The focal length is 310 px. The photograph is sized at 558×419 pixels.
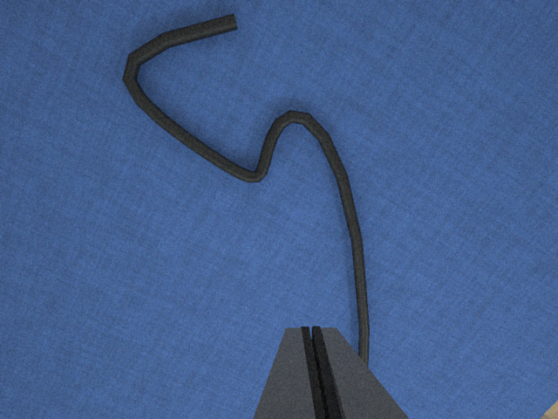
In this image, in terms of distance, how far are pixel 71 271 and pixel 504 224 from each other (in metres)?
0.22

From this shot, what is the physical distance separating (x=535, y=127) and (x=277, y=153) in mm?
120

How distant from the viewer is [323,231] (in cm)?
15.2

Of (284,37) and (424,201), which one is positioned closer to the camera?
(284,37)

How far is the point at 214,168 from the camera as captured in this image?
14.2 centimetres

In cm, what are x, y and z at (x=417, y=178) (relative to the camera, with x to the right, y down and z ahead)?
(6.6, -1.5, 14.6)

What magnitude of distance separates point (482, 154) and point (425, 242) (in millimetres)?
49

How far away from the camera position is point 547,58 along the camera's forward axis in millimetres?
134

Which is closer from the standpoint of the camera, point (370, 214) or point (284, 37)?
point (284, 37)

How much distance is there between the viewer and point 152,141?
13.8cm

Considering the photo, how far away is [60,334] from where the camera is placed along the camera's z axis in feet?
0.54

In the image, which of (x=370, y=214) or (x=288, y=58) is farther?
(x=370, y=214)

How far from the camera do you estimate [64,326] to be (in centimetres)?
16.2

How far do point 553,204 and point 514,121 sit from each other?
0.160ft

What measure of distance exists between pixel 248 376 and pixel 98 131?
0.15 m

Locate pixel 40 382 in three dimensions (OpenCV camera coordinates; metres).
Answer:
(-0.133, 0.097, 0.171)

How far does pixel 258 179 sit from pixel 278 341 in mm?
92

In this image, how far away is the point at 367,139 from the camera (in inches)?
5.54

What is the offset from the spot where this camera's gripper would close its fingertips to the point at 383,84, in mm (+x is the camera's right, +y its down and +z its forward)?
(37, -90, 50)

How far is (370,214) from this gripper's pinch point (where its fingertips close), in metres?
0.08

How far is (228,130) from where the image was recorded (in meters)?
0.14

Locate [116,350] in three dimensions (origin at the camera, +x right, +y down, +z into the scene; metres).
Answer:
(-0.089, 0.077, 0.167)

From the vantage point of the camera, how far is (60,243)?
0.15 meters
